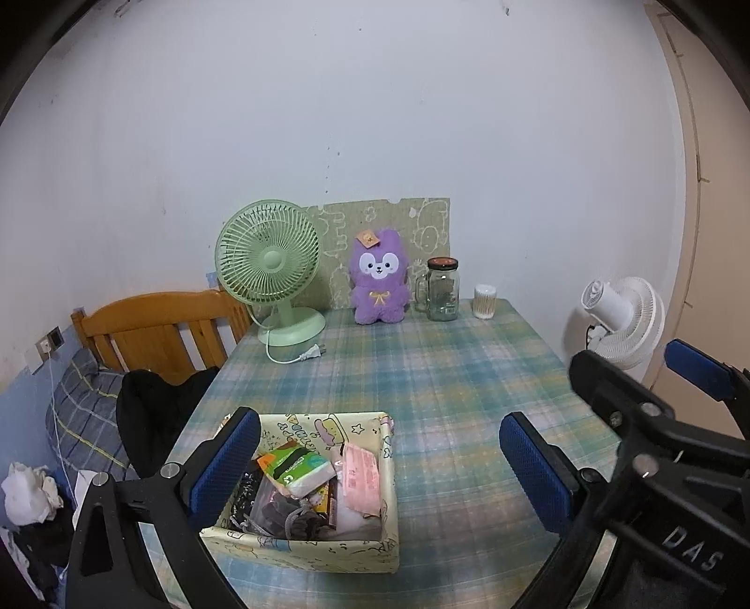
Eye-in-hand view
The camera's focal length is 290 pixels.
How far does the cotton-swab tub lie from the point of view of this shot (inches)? 25.6
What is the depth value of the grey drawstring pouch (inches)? 8.0
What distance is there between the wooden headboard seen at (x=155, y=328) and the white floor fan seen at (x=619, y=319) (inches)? 56.0
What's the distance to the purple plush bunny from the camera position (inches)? 25.4
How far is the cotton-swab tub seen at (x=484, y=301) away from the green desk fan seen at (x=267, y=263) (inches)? 19.0
